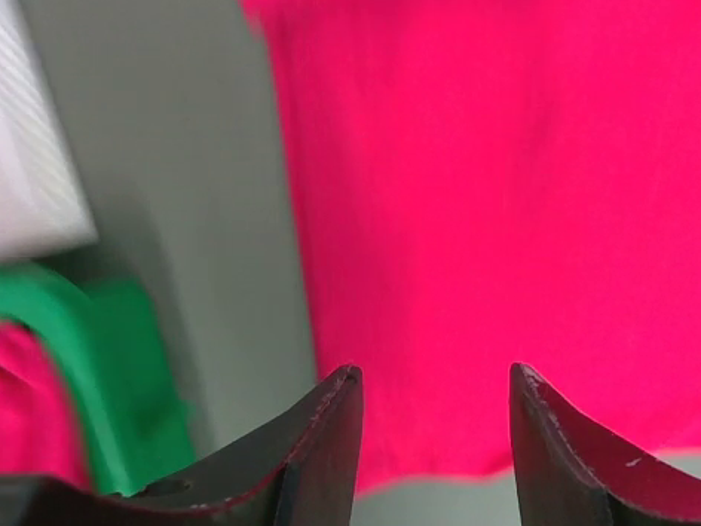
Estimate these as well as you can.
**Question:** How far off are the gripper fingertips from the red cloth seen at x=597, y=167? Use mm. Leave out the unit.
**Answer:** 94

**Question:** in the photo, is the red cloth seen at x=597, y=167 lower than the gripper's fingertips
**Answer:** no

